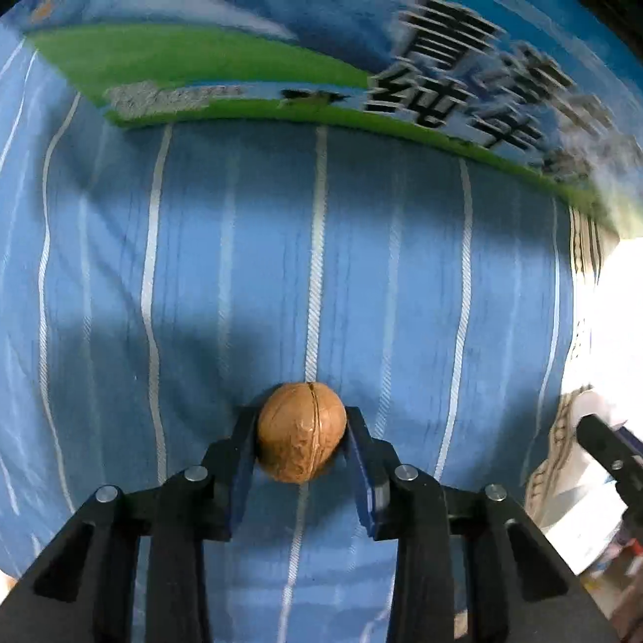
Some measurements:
What's the minimum gripper opening that fits around the walnut?
a: 48 mm
b: 19 mm
c: 30 mm
d: 12 mm
c
What's the z-distance of the walnut from the camera?
a: 58 mm
b: 98 mm
b
